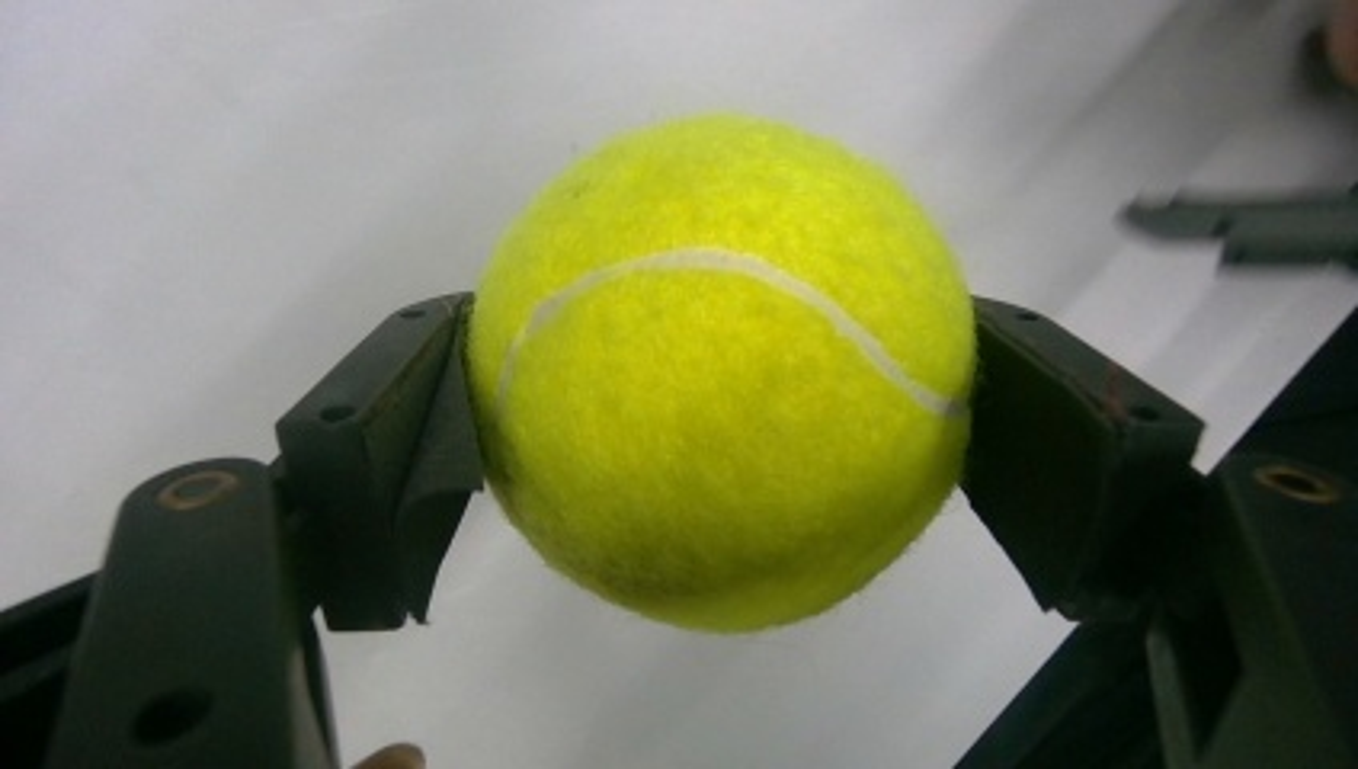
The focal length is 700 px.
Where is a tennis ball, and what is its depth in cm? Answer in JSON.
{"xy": [722, 344], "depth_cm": 7.7}
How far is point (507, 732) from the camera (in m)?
0.204
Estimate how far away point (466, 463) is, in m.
0.084
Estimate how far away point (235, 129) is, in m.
0.173
